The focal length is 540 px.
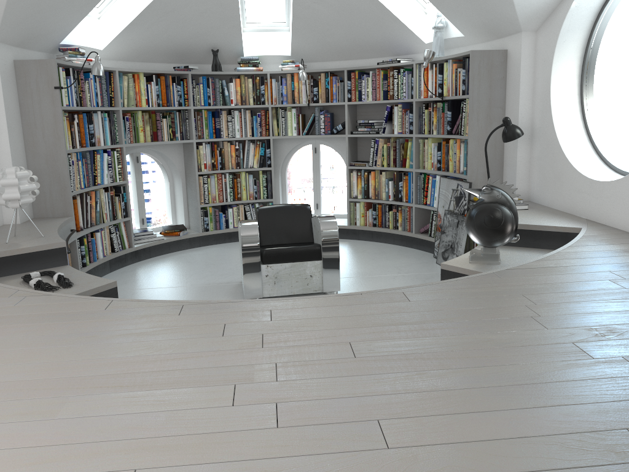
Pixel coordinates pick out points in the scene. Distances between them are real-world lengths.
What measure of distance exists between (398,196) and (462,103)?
1.44 meters

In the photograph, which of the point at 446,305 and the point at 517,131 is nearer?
the point at 446,305

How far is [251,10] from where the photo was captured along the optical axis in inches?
739

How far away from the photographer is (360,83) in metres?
6.32

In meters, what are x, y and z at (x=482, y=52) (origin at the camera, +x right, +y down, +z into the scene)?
(1.53, -1.52, 4.95)

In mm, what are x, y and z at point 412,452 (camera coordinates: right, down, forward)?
(241, 572, 1340)

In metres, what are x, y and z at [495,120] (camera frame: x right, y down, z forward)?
(1.69, -0.93, 5.08)

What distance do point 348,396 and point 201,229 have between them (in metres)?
5.16

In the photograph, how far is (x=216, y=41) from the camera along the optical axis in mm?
6295

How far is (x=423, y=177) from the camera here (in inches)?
235

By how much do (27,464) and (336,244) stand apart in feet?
11.1

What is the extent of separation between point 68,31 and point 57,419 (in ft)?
14.5

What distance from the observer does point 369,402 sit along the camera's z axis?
1.57 metres

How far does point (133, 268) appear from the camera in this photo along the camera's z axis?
5.69 metres

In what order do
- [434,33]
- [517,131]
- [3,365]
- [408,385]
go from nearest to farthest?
1. [408,385]
2. [3,365]
3. [517,131]
4. [434,33]

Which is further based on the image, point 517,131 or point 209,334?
point 517,131

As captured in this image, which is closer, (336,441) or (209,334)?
(336,441)

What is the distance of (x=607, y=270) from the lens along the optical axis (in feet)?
9.10

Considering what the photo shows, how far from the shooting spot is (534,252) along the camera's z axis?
152 inches

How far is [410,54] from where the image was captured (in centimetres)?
623

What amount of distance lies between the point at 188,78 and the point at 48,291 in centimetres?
360

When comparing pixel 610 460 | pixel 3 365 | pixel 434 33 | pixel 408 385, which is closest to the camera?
pixel 610 460

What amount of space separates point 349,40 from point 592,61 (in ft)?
48.5
